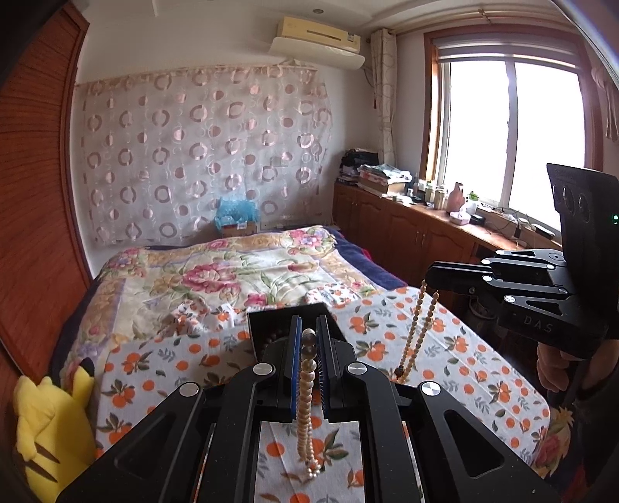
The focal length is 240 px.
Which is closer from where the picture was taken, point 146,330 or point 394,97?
point 146,330

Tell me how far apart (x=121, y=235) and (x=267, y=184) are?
4.591ft

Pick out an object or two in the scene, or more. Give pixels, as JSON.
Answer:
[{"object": "open black square jewelry box", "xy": [286, 317]}, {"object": "white pearl necklace", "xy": [306, 406]}, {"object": "yellow plush toy", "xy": [47, 426]}]

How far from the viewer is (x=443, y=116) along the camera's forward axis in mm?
1531

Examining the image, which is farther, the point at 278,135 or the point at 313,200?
the point at 313,200

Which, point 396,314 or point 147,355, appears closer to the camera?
point 147,355

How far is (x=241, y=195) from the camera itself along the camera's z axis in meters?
1.984

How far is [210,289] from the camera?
958 mm

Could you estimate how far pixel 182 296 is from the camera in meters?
0.899

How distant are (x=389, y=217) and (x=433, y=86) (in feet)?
4.208

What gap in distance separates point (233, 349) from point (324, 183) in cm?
210.7

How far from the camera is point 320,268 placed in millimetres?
1186

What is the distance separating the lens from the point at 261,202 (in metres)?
2.067

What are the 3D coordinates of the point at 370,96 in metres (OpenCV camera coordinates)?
(0.634, -1.735, 1.978)

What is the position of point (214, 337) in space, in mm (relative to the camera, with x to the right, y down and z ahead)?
(-161, 126, 370)

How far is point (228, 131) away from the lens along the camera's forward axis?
166.1 centimetres

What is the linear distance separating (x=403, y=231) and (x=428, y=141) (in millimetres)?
865

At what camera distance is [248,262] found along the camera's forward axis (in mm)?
1210
